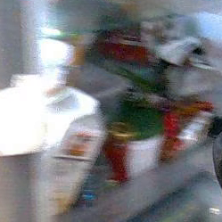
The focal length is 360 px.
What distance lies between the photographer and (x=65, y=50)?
434 millimetres

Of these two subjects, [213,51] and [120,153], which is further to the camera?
[213,51]

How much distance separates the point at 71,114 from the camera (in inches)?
17.07

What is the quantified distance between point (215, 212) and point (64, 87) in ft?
1.348

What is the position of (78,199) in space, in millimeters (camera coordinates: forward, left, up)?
(482, 45, -119)

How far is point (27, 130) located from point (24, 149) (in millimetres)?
11

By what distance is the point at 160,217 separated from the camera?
646 mm

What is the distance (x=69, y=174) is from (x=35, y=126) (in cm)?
27.3

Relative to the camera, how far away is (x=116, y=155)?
53.3 centimetres

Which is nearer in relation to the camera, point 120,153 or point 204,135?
point 120,153

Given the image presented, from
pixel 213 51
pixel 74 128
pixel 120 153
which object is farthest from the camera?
pixel 213 51

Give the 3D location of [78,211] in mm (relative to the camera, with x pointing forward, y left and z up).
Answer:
(487, 45, -138)

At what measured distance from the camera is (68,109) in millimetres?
441

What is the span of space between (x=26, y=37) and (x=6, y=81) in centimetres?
2.3

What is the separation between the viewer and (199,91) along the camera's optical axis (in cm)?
63.9

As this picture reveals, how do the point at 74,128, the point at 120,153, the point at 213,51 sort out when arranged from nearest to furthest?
the point at 74,128
the point at 120,153
the point at 213,51

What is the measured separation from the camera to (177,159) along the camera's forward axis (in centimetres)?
62.7

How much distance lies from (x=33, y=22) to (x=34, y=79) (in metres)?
0.029

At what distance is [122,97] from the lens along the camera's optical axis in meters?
0.548

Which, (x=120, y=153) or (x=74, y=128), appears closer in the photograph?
(x=74, y=128)

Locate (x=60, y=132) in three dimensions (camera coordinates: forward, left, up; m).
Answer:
(0.423, 0.060, -0.025)

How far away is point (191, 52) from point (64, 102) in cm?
26.1

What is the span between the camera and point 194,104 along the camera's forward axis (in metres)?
0.639
